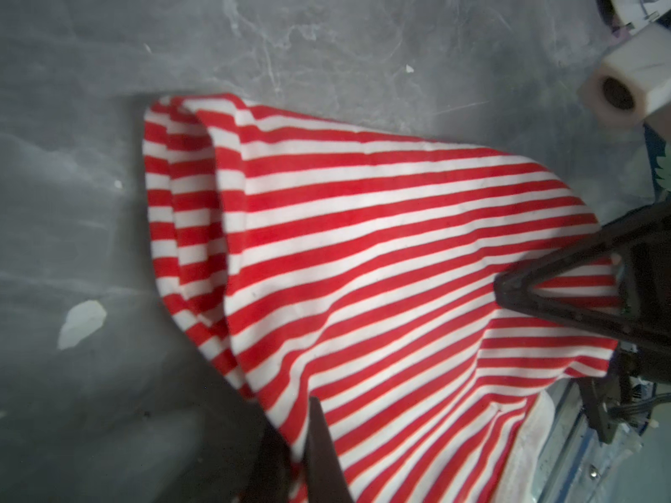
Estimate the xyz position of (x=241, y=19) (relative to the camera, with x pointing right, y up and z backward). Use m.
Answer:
(-0.036, 0.082, -0.104)

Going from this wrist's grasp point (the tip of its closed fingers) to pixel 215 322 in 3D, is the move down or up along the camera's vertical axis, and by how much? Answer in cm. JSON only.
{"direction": "up", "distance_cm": 3.0}

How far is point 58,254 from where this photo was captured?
0.224ft

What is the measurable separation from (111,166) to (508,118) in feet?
0.785

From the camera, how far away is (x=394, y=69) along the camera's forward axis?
150 mm

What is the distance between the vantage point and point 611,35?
0.363 meters

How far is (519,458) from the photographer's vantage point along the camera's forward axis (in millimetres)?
180

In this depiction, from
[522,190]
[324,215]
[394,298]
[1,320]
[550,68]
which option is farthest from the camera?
[550,68]

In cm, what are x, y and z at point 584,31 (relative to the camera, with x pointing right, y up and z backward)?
(24.6, 20.5, -31.5)

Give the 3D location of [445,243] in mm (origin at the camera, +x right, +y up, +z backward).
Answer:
(56, 4, -153)

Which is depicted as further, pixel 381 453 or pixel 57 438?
pixel 381 453

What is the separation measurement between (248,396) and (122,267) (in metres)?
0.053

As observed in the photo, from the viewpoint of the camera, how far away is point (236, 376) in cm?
8.4

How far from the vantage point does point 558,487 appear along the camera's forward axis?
0.219m

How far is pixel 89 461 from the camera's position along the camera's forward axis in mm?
69

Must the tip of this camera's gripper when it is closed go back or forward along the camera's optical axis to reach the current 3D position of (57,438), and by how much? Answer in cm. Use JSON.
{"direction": "back", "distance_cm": 2.7}

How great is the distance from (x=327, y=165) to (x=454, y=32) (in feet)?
0.465

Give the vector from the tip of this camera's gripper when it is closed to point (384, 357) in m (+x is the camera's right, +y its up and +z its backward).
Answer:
(0.033, 0.008, -0.033)

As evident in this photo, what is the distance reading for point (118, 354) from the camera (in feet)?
0.245

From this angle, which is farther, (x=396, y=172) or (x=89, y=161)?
(x=396, y=172)

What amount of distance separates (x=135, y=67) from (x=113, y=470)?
113 mm

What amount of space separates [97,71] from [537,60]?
0.303 m

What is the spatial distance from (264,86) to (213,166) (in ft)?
0.132

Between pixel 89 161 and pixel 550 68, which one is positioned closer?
pixel 89 161

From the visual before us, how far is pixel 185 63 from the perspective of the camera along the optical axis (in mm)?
91

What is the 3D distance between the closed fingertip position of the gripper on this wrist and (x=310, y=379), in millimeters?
15

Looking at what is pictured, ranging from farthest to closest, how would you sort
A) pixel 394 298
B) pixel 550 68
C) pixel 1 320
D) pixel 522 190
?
pixel 550 68 → pixel 522 190 → pixel 394 298 → pixel 1 320
